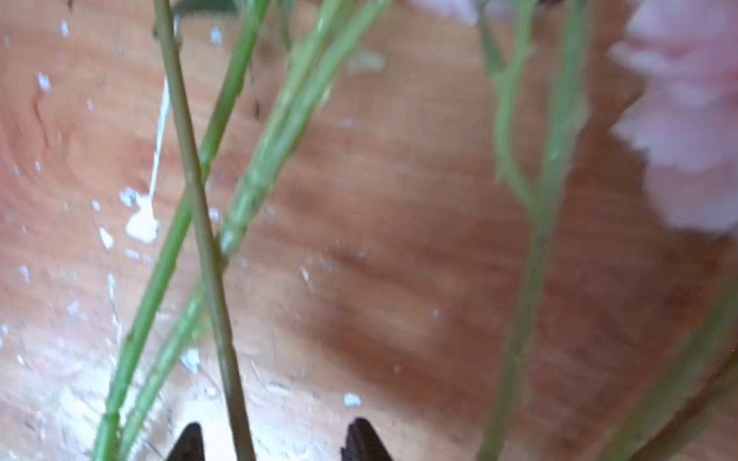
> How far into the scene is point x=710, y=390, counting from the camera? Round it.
Close to 13 cm.
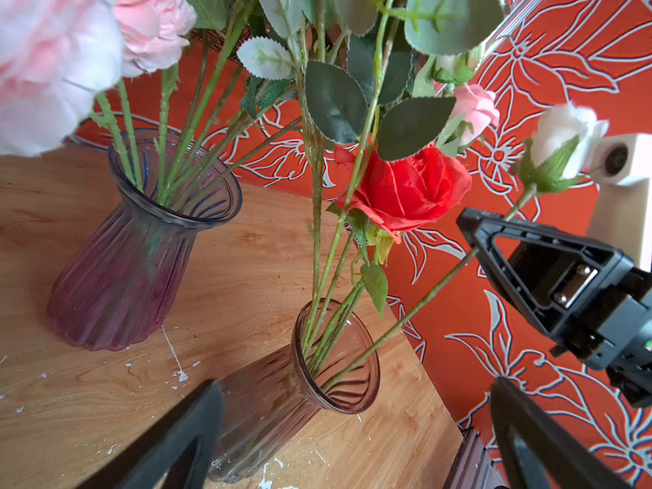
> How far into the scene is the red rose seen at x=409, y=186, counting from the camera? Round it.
Close to 14 cm.
